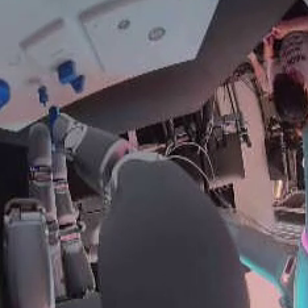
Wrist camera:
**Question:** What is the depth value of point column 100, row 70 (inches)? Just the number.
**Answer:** 10.0

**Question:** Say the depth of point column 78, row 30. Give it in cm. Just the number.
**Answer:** 16.5

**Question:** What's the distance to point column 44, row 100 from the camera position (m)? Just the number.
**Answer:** 0.207

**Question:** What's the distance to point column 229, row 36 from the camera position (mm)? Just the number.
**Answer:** 285

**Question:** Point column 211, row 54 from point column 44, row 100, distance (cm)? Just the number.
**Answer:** 30.3

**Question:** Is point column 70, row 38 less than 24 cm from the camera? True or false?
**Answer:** true

